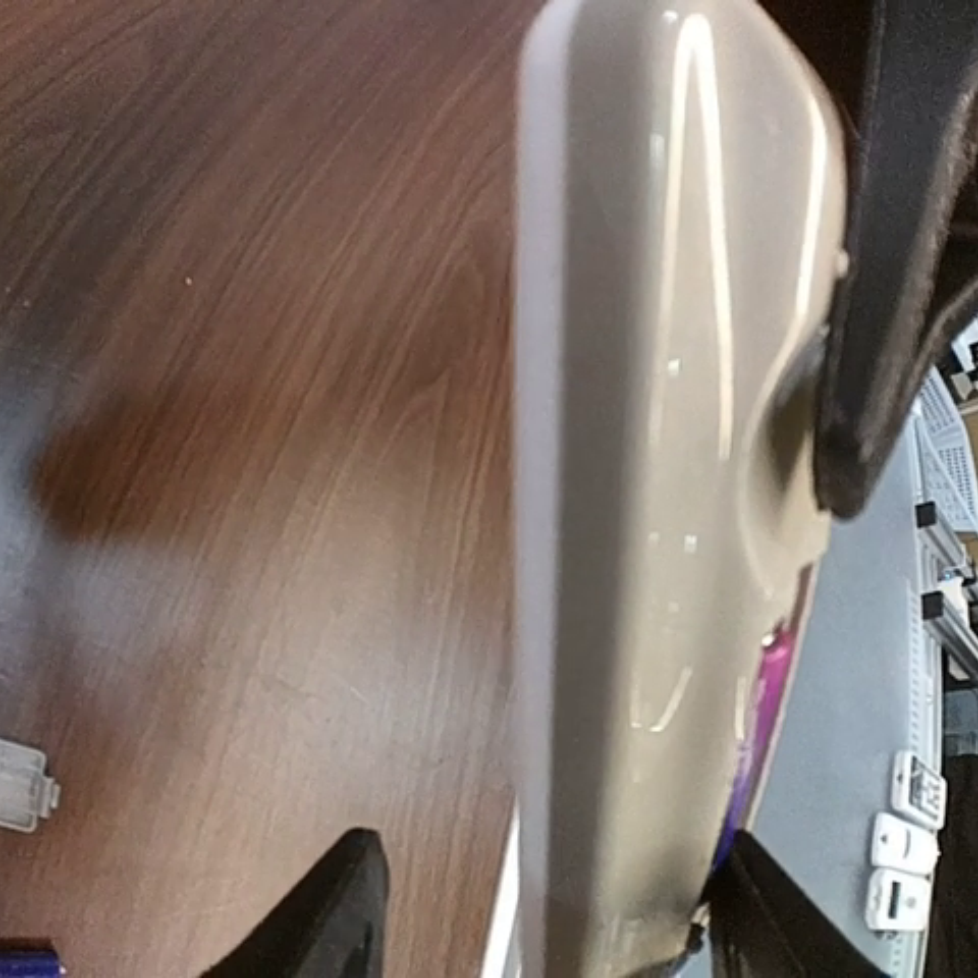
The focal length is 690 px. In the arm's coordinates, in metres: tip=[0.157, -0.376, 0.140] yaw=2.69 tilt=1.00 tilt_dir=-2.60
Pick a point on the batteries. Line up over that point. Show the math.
Batteries: at (767, 683)
Where the gripper would land: (546, 865)
Gap right in the picture ~ -0.008 m, after correcting for the viewing angle (in raw pixels, the point is right of the landing spot)
Gap up in the picture ~ 0.024 m
Picture right, in the arm's axes = (cos(yaw), sin(yaw)) = (cos(2.69), sin(2.69)) = (-0.900, 0.436)
Picture up, in the arm's axes = (-sin(yaw), cos(yaw)) = (-0.436, -0.900)
Move = gap right * picture right + gap up * picture up = -0.008 * (-0.900, 0.436) + 0.024 * (-0.436, -0.900) = (-0.003, -0.025) m
Goal = tip + move = (0.157, -0.376) + (-0.003, -0.025) = (0.154, -0.401) m
Length of the move = sqrt((-0.003)**2 + (-0.025)**2) = 0.025 m
Lined up before moving (within 0.02 m)? 0.025 >= 0.02, so no
